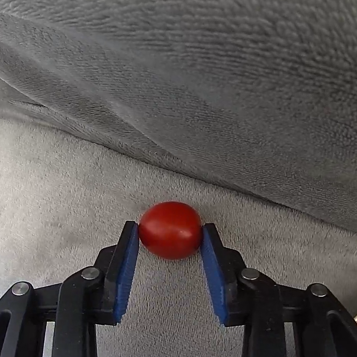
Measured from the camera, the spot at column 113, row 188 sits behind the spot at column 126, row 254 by 0.05 m.
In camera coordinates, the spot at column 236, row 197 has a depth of 0.13 m.
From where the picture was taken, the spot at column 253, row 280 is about 0.08 m away.
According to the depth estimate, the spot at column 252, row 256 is 0.11 m from the camera.
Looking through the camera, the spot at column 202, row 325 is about 0.10 m away.
